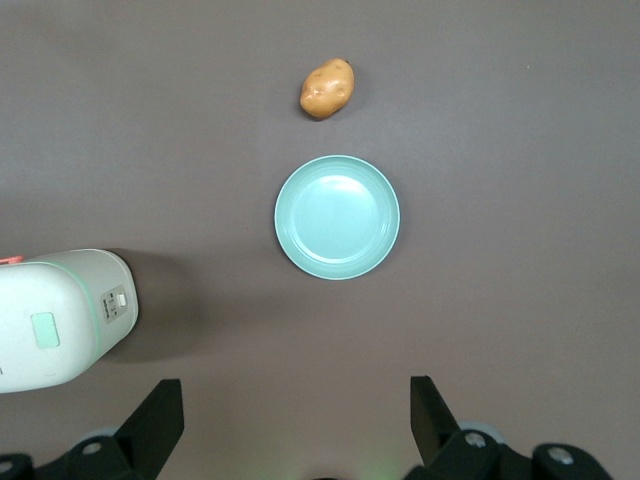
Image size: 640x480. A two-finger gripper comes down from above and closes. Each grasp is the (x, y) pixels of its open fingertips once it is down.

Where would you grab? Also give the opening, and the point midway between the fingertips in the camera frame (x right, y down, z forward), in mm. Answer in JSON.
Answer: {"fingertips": [[312, 66], [342, 116]], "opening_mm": 86, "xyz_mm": [5, -228, 587]}

